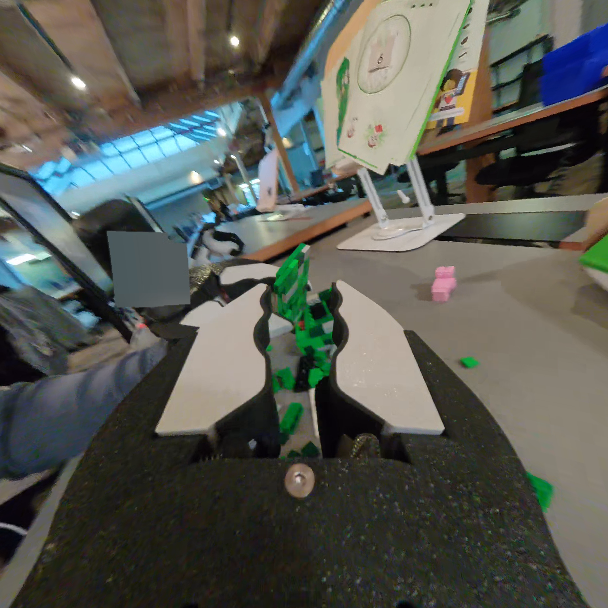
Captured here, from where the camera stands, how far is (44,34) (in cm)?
294.5

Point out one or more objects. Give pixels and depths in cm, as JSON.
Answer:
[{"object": "pink Lego pig", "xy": [444, 284], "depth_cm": 28.0}, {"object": "instruction booklet", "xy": [395, 82], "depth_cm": 34.6}, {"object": "single green brick", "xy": [469, 362], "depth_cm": 19.6}, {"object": "white stand", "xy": [401, 230], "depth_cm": 51.4}]

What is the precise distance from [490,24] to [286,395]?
516.9 centimetres

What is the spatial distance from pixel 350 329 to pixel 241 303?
47 mm

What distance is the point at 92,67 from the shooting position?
364.8 centimetres

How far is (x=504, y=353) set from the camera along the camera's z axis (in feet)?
0.64

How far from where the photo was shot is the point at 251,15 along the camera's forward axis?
3.99 metres

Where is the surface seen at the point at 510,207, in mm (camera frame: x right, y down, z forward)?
(352, -164, 436)

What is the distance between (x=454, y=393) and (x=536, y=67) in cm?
277.6

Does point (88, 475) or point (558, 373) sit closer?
point (88, 475)

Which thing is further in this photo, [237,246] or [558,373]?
[237,246]

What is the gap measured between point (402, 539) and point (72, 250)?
0.72 metres

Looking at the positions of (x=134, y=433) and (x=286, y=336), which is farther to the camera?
(x=286, y=336)

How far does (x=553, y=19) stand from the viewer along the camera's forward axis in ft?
7.96

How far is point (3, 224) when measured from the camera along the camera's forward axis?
4.61m

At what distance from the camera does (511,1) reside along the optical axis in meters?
2.95

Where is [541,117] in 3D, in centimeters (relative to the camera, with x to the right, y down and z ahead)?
(108.9, -85.6, 116.7)

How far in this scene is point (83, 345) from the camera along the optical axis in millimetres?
3672
